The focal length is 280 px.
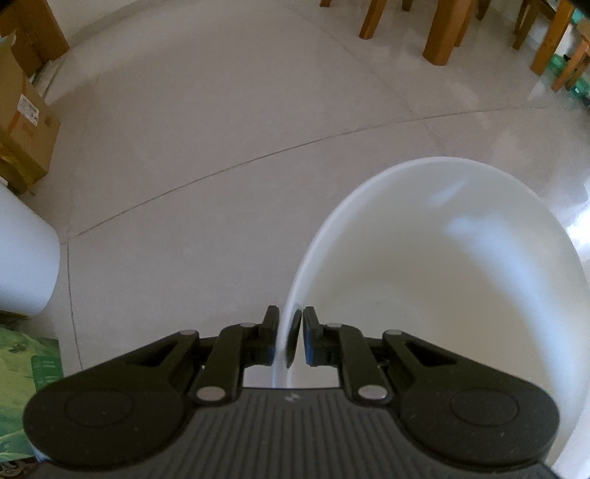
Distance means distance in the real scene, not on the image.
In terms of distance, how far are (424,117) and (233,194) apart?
1.126 ft

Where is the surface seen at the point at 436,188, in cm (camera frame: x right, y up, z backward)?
(9.0, 4.2, -16.4)

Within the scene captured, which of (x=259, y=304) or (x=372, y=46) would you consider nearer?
(x=259, y=304)

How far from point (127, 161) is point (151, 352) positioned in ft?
1.507

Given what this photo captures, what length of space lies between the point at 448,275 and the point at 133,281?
38.1cm

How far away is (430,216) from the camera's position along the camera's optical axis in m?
0.182

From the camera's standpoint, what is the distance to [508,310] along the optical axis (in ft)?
0.589

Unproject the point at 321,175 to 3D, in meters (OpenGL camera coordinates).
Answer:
(0.024, 0.103, -0.363)

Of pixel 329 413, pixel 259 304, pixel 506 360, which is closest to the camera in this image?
pixel 329 413

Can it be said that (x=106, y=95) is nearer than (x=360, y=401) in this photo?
No

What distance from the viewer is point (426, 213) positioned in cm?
18.0

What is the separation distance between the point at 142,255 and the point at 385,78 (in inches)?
20.99

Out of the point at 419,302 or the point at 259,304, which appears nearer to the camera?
the point at 419,302

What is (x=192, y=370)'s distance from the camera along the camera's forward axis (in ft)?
0.258

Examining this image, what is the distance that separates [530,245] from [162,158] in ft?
1.643

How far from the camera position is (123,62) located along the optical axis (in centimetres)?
58.5

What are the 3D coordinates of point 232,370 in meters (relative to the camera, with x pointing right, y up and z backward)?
(-0.021, -0.035, -0.070)

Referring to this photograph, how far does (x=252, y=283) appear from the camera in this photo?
31.3 cm

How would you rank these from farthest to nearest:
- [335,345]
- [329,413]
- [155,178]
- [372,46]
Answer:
[372,46] → [155,178] → [335,345] → [329,413]

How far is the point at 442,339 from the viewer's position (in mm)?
216

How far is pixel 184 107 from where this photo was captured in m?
0.433

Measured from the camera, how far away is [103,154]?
409mm

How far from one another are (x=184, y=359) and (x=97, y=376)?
3.0 centimetres
